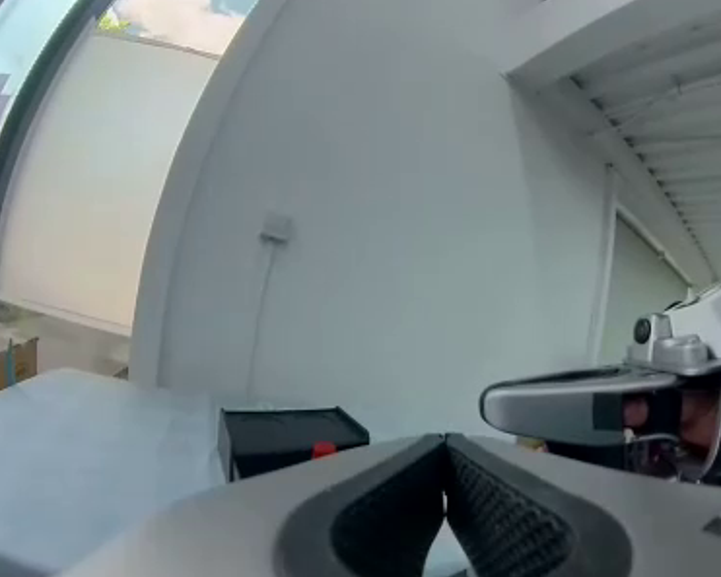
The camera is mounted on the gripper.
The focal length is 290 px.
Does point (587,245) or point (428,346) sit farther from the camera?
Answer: point (587,245)
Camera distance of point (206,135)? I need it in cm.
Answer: 87.7
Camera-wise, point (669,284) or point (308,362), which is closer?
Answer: point (308,362)
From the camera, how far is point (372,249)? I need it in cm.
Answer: 107.7
